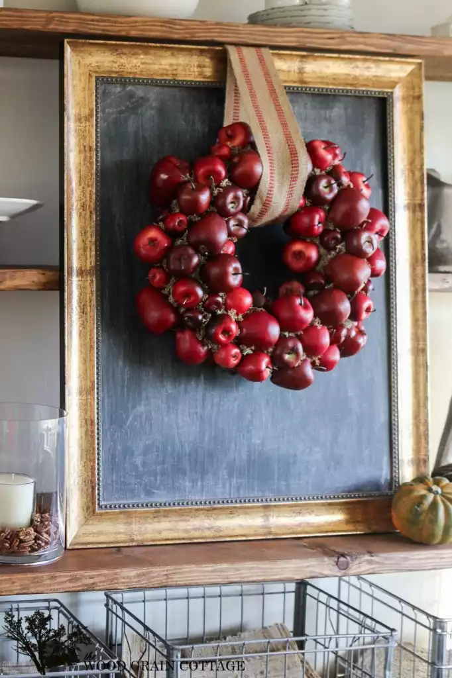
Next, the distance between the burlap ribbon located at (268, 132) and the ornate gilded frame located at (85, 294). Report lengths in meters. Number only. 0.37
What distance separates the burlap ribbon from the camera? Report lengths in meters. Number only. 1.93
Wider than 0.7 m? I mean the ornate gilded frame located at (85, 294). no
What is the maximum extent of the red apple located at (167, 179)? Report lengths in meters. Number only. 0.08
